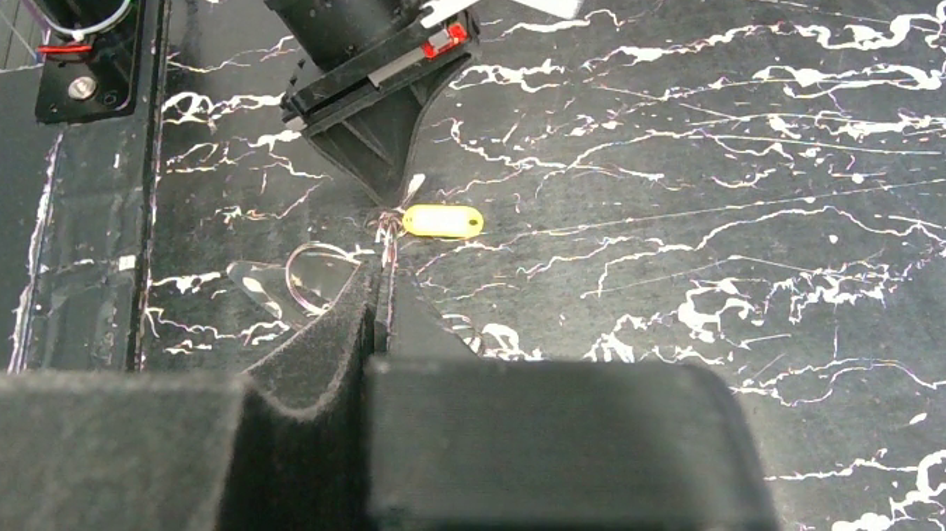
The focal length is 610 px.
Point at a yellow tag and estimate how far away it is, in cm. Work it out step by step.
Location: (432, 219)
Opposite edges: (402, 221), (482, 221)
Apparent size = 482 − 402 = 80 px
True size ≈ 4.9 cm
Distance = focal length × true size / apparent size = 610 × 4.9 / 80 = 37.4 cm
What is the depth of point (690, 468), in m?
0.030
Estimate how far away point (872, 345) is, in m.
0.329
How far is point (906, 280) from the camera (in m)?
0.345
